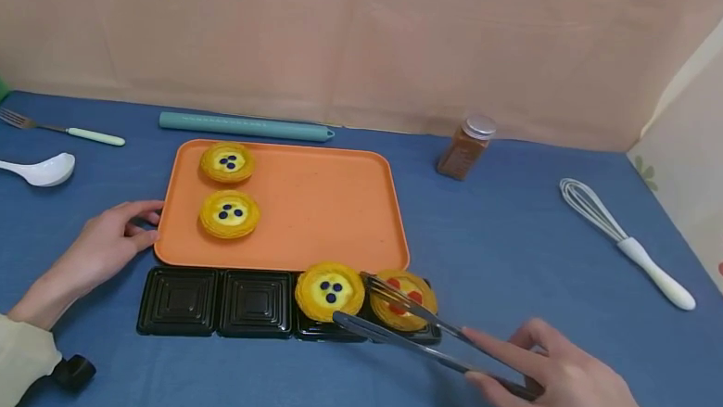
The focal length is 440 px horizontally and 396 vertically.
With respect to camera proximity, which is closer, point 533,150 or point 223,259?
point 223,259

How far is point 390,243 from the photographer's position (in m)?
0.582

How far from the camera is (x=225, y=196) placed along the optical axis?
1.738ft

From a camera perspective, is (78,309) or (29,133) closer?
(78,309)

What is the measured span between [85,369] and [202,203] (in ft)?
0.750

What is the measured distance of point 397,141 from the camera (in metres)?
0.730

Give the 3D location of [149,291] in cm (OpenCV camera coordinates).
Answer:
(-23.1, 10.8, 46.3)

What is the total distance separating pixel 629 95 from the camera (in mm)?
702

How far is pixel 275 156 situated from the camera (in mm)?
621

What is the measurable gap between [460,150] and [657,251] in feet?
1.008

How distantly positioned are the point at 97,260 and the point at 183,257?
0.108 meters

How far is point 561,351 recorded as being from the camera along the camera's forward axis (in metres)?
0.391

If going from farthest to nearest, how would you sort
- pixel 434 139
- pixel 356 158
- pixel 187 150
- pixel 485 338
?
pixel 434 139 > pixel 356 158 > pixel 187 150 > pixel 485 338

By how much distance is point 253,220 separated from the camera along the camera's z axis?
20.81 inches

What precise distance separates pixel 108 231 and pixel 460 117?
540 mm

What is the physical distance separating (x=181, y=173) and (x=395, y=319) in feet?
1.081

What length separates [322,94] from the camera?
654mm

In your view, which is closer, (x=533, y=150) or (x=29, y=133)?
(x=29, y=133)

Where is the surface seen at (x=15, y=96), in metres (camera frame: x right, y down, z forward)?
(-0.534, -0.180, 0.587)

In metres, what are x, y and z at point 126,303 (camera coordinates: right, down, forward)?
(-0.250, 0.120, 0.451)

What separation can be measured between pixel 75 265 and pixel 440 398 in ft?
1.255

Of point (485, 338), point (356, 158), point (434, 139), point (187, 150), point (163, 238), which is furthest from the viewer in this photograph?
point (434, 139)

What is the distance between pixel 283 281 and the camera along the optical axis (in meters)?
0.511
